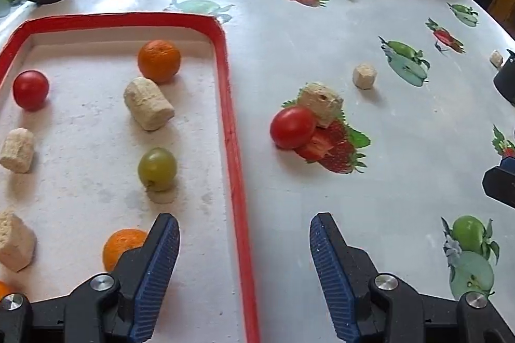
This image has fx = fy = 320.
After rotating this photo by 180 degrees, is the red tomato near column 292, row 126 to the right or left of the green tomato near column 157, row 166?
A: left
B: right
A: left
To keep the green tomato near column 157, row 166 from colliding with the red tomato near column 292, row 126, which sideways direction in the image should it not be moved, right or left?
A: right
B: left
A: right
